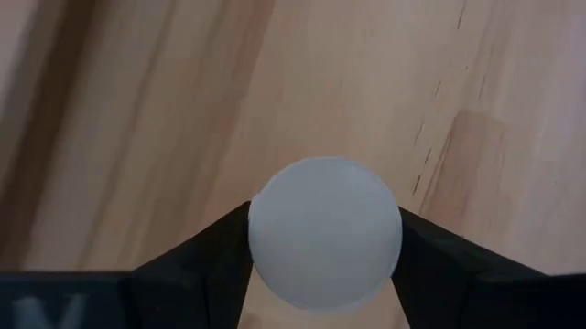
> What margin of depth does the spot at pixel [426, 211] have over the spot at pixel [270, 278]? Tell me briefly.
Approximately 2.9 inches.
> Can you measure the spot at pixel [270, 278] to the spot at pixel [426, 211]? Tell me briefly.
About 4.2 inches, straight-line.
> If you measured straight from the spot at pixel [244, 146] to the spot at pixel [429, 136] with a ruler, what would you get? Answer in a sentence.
I get 3.8 inches.
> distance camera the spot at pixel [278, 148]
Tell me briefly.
Somewhere near 6.0 inches.
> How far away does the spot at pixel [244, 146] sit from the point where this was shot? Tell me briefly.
6.0 inches or so.
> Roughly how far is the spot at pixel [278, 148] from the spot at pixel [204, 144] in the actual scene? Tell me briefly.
About 1.5 inches, straight-line.
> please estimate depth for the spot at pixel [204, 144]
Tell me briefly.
About 6.0 inches from the camera.
